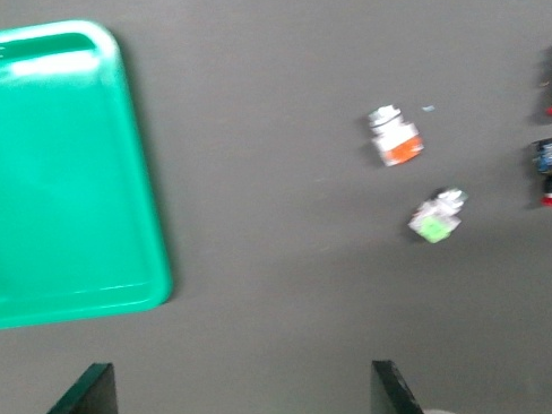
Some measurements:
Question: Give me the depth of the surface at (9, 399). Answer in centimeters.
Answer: 60.0 cm

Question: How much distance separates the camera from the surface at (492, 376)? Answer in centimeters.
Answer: 59.3 cm

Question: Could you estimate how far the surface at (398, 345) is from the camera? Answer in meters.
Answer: 0.579 m

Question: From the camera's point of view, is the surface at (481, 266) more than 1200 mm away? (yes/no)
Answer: No

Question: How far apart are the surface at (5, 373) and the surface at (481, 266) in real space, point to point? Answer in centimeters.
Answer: 65.4 cm

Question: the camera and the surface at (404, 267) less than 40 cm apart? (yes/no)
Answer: No

